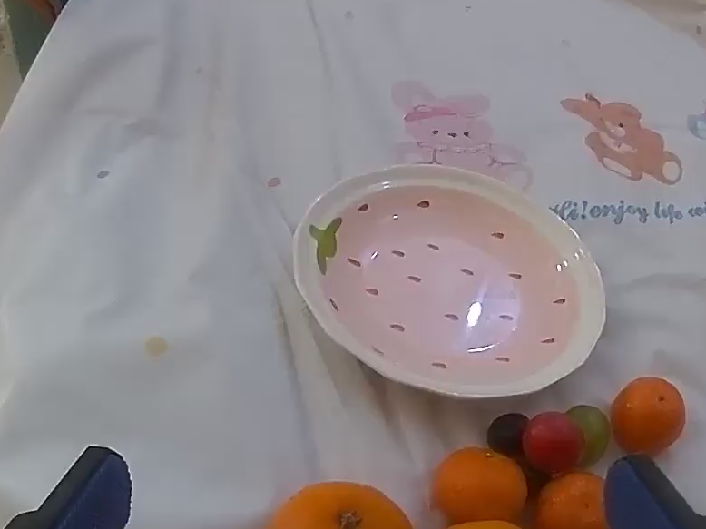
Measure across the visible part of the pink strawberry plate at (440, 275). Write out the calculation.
Real size ≈ 19.8 cm
Edge pixels: (294, 236), (602, 324)
Size in pixels = sqrt((602 - 294)^2 + (324 - 236)^2) = 320 px
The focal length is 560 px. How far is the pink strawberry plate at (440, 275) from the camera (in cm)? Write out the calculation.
Distance from the camera = focal length * real size / size in pixels = 560 * 19.8 / 320 = 34.6 cm
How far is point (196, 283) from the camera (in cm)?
31.7
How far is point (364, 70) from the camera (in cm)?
52.1
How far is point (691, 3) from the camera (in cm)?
71.8
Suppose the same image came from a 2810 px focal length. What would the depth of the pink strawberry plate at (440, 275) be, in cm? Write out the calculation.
Distance from the camera = focal length * real size / size in pixels = 2810 * 19.8 / 320 = 173.9 cm
